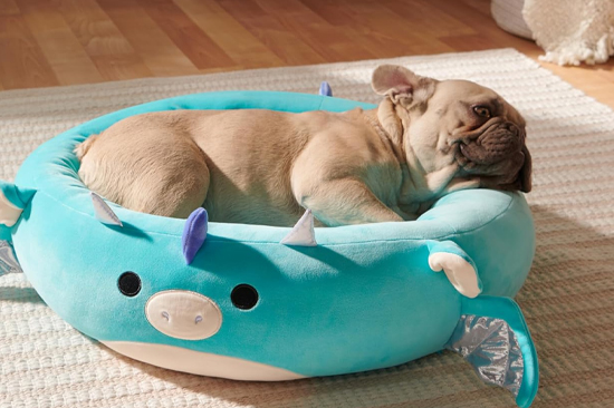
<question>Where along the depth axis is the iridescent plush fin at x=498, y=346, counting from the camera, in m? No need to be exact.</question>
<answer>1.4 metres</answer>
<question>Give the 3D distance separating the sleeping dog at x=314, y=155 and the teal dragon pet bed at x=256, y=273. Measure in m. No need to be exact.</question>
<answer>0.2 metres</answer>
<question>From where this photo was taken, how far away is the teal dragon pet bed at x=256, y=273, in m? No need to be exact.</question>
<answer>1.4 metres</answer>
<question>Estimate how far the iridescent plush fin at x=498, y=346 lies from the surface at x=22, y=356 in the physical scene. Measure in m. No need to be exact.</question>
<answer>0.6 metres</answer>
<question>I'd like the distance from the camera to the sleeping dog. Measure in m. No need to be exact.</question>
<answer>1.6 metres</answer>
